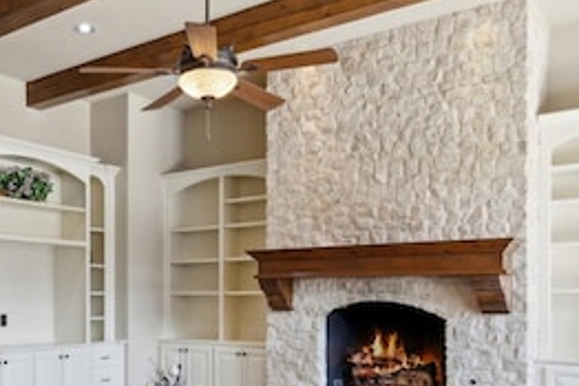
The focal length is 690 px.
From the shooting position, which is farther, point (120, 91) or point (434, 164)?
point (120, 91)

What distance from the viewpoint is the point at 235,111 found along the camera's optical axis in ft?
24.9

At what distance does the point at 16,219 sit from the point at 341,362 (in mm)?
3322

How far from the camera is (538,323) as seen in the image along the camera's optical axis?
561 centimetres

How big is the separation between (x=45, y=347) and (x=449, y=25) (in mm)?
4310

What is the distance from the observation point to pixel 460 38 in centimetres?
576

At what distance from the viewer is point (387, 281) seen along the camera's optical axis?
229 inches

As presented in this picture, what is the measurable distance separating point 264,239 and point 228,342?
1175 millimetres

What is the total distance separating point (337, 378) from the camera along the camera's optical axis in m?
6.11

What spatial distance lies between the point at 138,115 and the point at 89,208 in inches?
45.5

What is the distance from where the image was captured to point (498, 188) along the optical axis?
5510mm

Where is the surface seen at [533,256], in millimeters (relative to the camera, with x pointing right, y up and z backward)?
(1743, -509, -5511)

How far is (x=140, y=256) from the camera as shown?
7.10 meters

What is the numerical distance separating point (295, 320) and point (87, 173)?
8.27ft

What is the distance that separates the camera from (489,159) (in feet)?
18.3

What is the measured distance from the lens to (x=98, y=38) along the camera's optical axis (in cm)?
551

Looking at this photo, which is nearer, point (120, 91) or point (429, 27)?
point (429, 27)

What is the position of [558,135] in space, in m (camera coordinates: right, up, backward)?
(1.94, 0.38, -5.76)

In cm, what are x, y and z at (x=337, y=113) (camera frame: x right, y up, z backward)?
(35, 64, -616)

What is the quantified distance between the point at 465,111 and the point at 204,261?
9.96 feet

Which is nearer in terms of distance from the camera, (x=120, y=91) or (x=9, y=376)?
(x=9, y=376)
